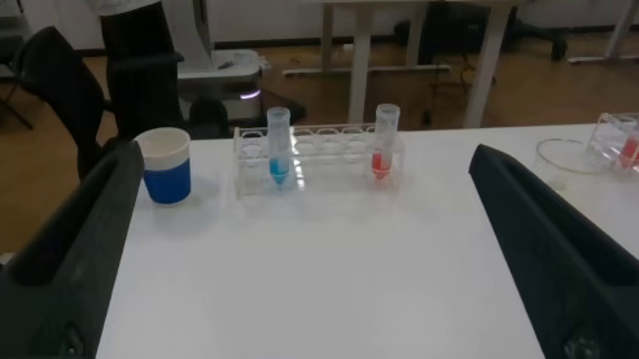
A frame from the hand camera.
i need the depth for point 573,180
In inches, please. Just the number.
20.7

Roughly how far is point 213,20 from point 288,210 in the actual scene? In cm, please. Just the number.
312.0

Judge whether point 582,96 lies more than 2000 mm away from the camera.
Yes

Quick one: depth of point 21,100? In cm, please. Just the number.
254.8

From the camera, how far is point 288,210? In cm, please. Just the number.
57.3

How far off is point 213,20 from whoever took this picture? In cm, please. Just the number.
327.8

